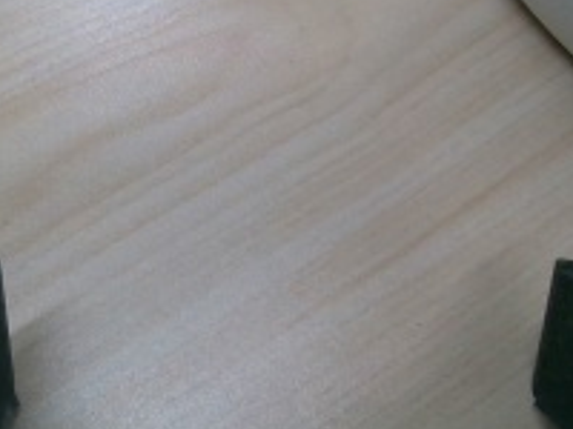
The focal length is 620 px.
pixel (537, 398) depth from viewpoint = 4.2 in
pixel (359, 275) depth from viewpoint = 4.6 in
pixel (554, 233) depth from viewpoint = 4.9 in
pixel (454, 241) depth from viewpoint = 4.8 in
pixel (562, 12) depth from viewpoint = 5.8 in
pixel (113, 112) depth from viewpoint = 5.1 in
